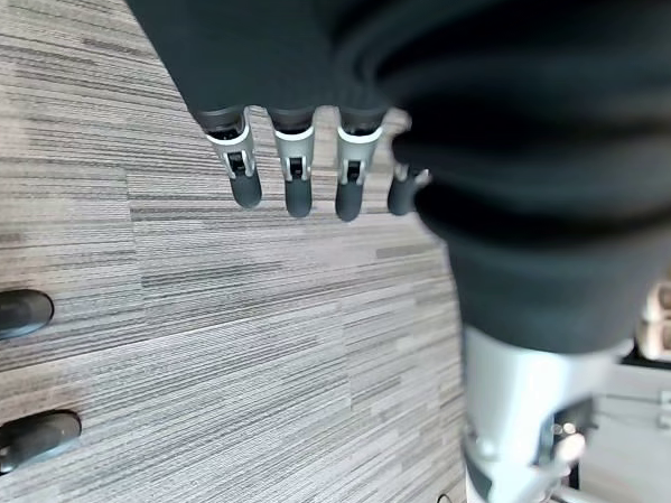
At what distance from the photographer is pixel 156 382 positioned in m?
0.582

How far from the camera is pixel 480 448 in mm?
127

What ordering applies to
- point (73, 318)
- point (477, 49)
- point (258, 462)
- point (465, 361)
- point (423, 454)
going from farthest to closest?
point (423, 454)
point (258, 462)
point (73, 318)
point (465, 361)
point (477, 49)

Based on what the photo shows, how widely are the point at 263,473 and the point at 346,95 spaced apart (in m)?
0.802

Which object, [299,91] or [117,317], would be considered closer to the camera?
[299,91]

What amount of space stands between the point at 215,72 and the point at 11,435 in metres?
0.611

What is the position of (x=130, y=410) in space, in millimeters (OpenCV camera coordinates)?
(-327, 255, 559)

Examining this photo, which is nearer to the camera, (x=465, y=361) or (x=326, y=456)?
(x=465, y=361)

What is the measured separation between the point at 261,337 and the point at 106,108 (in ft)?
1.517

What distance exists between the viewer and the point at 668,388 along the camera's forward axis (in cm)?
132.0

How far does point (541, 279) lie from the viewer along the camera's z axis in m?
0.061

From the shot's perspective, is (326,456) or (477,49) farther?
(326,456)

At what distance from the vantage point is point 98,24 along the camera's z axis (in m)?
0.538

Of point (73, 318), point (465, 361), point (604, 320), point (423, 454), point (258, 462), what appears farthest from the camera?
point (423, 454)

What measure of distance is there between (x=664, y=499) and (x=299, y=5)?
7.204ft

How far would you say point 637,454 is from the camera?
4.644ft

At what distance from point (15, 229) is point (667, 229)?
64.6 centimetres

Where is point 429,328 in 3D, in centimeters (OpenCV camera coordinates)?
(28.4, 23.3, 102.9)

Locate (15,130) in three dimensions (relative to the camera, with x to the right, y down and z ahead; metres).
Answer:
(-0.428, -0.161, 0.486)

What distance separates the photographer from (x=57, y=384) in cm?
50.3

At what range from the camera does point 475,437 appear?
0.126 m

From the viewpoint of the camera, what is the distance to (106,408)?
21.19 inches

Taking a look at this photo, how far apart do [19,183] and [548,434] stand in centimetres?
64.1
